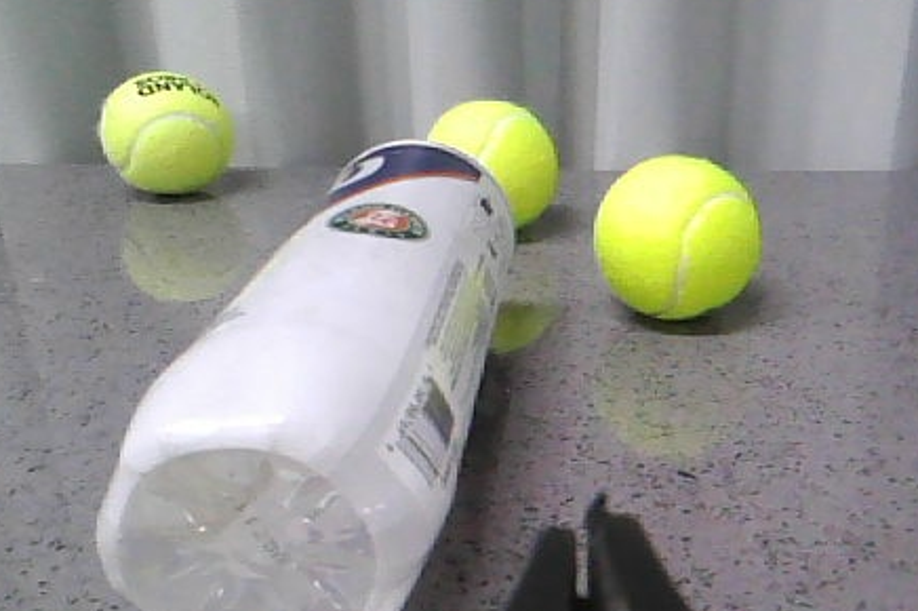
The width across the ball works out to 6.6 cm.
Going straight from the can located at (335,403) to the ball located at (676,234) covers 20.0 cm.
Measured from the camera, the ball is 39.1 cm away.
